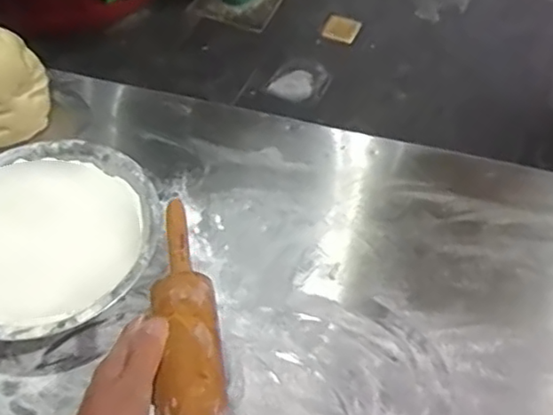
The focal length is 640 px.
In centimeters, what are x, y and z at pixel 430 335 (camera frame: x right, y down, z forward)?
(19.3, 16.0, 78.2)

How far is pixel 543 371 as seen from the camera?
29.48 inches

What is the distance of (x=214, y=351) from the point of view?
1.620 feet

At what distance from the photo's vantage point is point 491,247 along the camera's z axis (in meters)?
0.851

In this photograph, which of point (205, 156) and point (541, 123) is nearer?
point (205, 156)

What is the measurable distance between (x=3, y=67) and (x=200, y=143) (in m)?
0.287

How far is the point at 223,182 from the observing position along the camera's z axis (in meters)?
0.933

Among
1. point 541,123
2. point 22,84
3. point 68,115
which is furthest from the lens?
point 541,123

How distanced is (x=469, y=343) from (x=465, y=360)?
0.023 m

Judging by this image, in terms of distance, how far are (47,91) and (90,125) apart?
3.15 inches

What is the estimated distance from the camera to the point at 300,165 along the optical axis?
951 mm

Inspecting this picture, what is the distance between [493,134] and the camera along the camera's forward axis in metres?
1.926

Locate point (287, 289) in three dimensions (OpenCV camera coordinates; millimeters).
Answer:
(14, 106, 829)

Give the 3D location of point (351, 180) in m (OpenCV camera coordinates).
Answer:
(0.108, -0.039, 0.915)

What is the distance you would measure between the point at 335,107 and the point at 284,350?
4.626ft

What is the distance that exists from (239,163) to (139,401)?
1.752 ft

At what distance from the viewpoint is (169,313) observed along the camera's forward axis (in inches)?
19.87

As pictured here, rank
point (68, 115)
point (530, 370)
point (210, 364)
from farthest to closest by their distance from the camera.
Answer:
point (68, 115)
point (530, 370)
point (210, 364)

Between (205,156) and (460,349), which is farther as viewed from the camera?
(205,156)

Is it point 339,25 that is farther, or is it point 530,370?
point 339,25

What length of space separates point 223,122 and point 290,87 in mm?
1125

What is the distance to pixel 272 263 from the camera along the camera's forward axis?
855 millimetres

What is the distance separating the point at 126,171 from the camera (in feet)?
2.809
